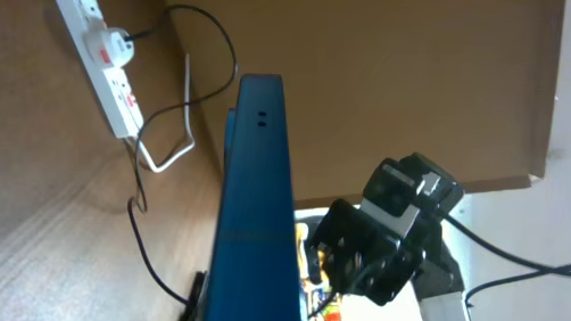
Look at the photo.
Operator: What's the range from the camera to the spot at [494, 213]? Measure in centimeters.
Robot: 279.8 cm.
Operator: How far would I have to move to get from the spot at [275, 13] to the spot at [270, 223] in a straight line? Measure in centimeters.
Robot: 80.3 cm.
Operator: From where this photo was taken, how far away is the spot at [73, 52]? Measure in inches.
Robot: 18.4 in.
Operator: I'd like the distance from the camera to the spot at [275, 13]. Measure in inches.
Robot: 32.0 in.
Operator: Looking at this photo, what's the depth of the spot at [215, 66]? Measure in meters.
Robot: 0.884 m.
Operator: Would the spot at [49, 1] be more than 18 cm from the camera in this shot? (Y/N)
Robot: Y.
